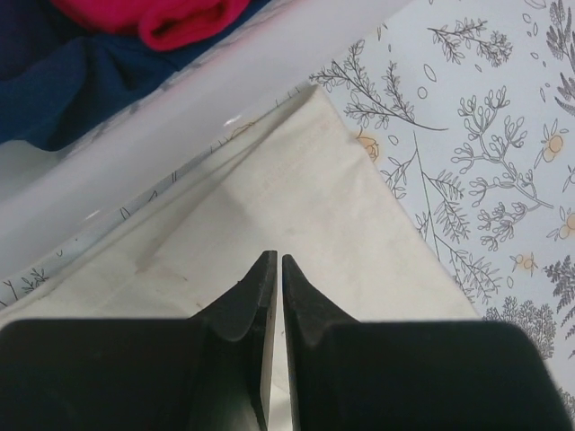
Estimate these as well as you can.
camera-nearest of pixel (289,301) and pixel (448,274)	Pixel (289,301)
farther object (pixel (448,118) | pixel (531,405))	Pixel (448,118)
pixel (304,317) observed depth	8.1 cm
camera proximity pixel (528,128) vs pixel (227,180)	Pixel (227,180)
